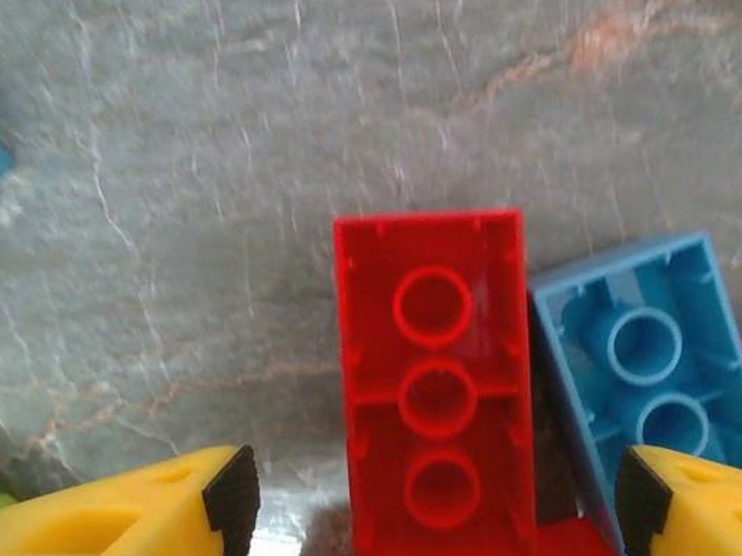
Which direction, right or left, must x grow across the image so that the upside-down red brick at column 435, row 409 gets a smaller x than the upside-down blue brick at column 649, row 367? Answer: right
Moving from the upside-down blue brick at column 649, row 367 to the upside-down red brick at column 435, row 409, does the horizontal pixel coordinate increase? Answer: no
